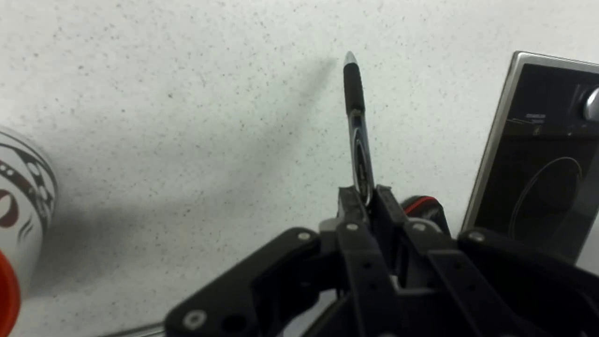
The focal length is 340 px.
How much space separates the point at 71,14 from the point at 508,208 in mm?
452

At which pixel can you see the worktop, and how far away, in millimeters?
[211,116], 233 millimeters

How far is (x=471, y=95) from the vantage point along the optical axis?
0.330 m

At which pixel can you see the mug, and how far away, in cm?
[24,213], 14.8 cm

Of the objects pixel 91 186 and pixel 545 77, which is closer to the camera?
pixel 91 186

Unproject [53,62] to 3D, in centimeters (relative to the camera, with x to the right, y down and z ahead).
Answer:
(-13.4, -5.8, 18.7)

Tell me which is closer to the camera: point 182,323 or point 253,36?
point 182,323

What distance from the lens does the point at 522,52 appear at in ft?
1.091

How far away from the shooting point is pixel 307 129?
268 millimetres

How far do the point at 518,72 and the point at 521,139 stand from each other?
7.7 cm

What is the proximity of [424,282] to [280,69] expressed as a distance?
0.181m

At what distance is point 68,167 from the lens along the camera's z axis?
207 mm

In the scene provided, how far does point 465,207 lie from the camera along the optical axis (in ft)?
1.262

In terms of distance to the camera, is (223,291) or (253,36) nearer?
(223,291)

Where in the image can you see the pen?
[358,122]

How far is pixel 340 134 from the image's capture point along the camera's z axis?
0.283m

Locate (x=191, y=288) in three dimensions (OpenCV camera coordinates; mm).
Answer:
(-87, 94, 272)

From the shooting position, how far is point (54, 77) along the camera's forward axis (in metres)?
0.189

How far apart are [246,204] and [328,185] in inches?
2.88

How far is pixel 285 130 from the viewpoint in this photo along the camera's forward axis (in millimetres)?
260
